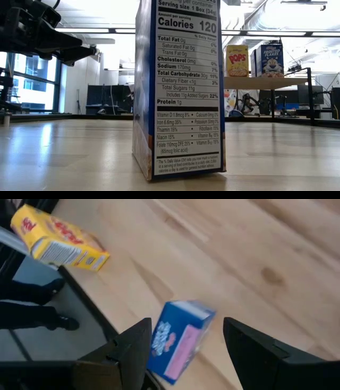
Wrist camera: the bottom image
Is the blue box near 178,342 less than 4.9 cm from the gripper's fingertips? no
